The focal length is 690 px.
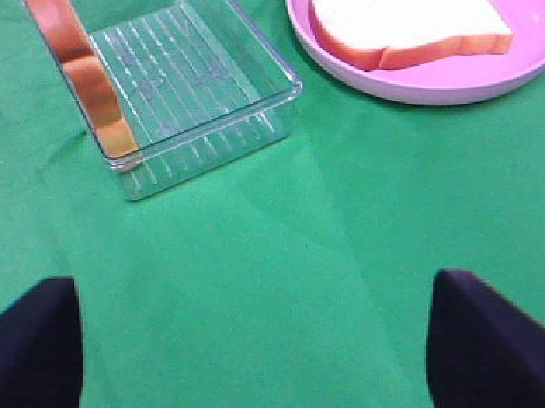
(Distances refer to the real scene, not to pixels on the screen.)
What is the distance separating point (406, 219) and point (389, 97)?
94 millimetres

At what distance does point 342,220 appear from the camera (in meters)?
0.431

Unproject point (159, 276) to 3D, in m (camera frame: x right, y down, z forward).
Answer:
(-0.066, 0.042, 0.409)

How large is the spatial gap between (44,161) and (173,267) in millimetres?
125

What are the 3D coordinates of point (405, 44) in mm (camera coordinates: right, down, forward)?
(95, -114, 489)

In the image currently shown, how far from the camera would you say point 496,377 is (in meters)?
0.097

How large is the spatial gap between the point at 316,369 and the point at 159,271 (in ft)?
0.351

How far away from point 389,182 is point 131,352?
0.190 metres

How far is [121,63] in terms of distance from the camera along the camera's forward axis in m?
0.515

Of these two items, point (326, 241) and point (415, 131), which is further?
point (415, 131)

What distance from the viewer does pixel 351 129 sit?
474 mm

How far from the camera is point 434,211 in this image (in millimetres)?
434

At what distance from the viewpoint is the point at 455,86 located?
456 millimetres

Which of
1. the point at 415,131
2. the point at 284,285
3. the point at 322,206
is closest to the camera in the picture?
the point at 284,285

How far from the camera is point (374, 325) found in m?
0.390

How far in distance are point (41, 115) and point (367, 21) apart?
0.245 m

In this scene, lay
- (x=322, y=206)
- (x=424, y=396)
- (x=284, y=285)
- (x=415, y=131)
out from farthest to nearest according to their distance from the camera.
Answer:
(x=415, y=131)
(x=322, y=206)
(x=284, y=285)
(x=424, y=396)

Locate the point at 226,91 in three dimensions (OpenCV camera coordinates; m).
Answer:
(-0.033, -0.081, 0.495)

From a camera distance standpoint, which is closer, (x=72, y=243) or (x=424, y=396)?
(x=424, y=396)

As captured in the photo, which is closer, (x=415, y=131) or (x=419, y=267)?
(x=419, y=267)

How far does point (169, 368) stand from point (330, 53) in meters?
0.255

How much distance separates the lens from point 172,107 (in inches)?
19.17

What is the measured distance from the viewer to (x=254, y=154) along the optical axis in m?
0.462
